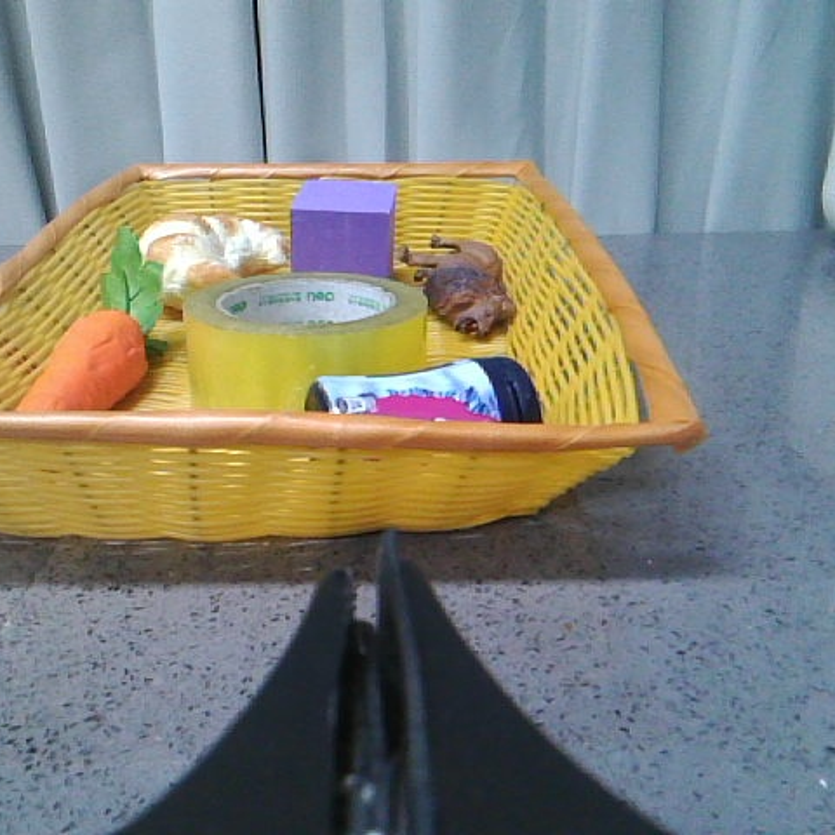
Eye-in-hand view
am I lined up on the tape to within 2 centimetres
No

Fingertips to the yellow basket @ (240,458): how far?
14.9 centimetres

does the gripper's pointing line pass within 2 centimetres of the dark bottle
No

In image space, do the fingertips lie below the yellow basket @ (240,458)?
Yes

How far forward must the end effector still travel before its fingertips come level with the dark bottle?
18.3 centimetres

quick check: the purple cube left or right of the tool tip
Left

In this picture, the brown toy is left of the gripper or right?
Right

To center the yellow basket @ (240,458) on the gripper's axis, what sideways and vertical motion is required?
Left: 3.9 centimetres and down: 3.8 centimetres

